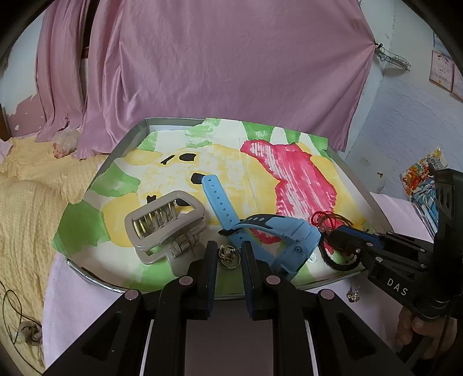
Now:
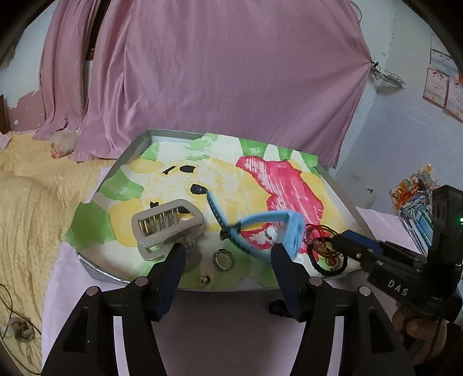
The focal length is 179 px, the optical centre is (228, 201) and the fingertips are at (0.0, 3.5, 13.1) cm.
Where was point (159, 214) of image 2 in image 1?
[155, 211]
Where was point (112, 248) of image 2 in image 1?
[106, 249]
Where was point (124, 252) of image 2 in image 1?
[119, 254]
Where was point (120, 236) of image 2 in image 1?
[115, 235]
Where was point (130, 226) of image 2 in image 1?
[124, 227]
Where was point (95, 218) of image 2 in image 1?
[87, 218]
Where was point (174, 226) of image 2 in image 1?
[174, 222]
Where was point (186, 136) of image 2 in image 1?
[185, 123]
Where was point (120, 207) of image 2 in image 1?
[115, 204]
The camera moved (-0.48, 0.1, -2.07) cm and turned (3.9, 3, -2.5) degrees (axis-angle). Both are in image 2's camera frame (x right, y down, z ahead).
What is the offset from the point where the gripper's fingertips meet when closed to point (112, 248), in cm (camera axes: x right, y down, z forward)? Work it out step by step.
Match in image 1: (106, 249)
Lens distortion: too large to triangulate
Depth by eye ~ 12.8 cm
Right of the camera ~ -10.1 cm
Down from the camera ~ 4.0 cm
From the fingertips = (right, down, depth) - fingertips = (-10.1, 4.0, 12.8) - (0.0, 3.5, 13.1) = (-10.1, 0.5, -0.3) cm
Between the fingers? no
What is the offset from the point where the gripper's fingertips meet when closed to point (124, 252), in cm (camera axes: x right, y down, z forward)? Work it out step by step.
Match in image 1: (119, 254)
Lens distortion: too large to triangulate
Depth by eye ~ 13.2 cm
Right of the camera ~ -9.1 cm
Down from the camera ~ 4.5 cm
From the fingertips = (right, down, depth) - fingertips = (-9.1, 4.5, 13.2) - (0.0, 3.5, 13.1) = (-9.1, 1.0, 0.1) cm
Between the fingers? no
